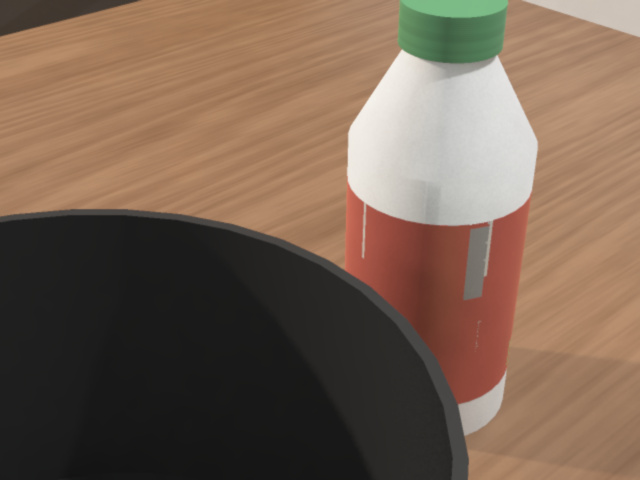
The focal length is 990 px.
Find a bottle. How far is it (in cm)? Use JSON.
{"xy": [445, 193], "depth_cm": 27.8}
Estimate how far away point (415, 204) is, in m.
0.282
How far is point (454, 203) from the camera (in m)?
0.280
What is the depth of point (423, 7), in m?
0.271
